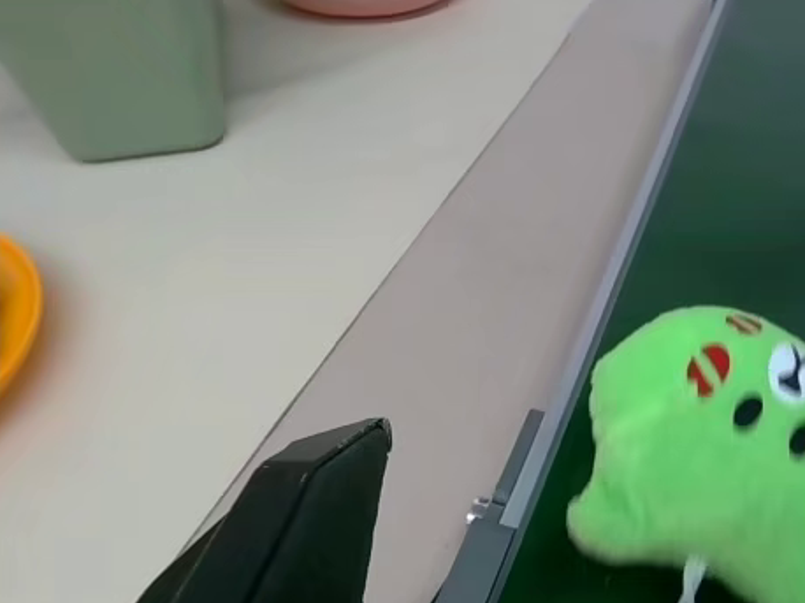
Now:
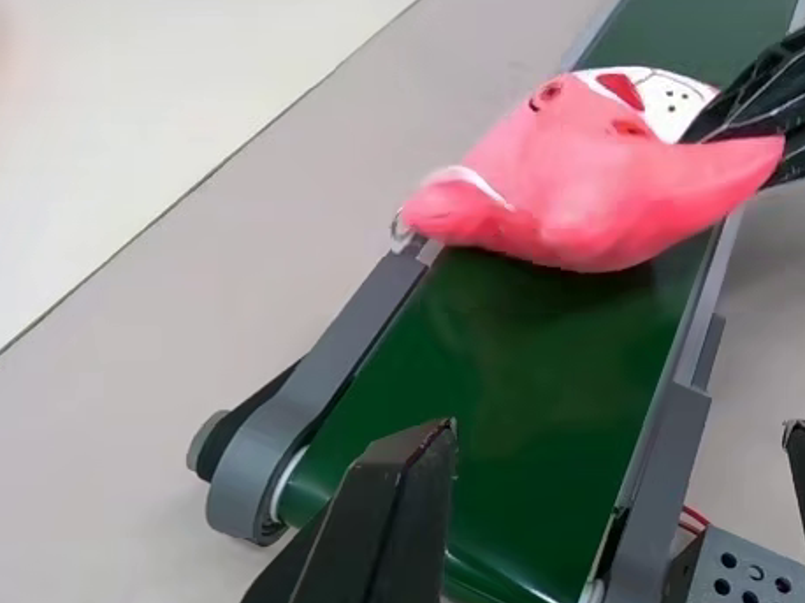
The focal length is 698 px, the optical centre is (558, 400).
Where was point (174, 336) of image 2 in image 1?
hidden
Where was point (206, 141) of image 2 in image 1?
[278, 375]
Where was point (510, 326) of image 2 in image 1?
[615, 589]
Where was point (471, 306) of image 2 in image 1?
[570, 572]
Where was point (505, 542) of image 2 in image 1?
out of view
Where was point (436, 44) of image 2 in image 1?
[486, 222]
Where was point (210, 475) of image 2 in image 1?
out of view
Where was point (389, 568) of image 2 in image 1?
on the gripper
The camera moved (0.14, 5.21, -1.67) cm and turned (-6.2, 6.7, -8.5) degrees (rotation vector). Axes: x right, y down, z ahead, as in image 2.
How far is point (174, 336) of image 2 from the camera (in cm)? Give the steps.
Match in image 1: hidden, so can't triangulate
Depth: about 25.6 cm
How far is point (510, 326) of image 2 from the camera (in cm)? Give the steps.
Match in image 1: (615, 589)
Lens distortion: small
Corrected for the turn = (615, 589) rotated by (6.2, -6.7, 8.5) degrees = (511, 510)
Disparity in y = 510 - 326 = 184 px
Pixels from centre = 510 - 400 = 110 px
Depth = (focal length * move down - pixels from centre * move ahead) / disparity = (698 * 5.21 - 110 * (-1.67)) / 184 = (3636.58 - (-183.7)) / 184 = 3820.28 / 184 = 20.8 cm
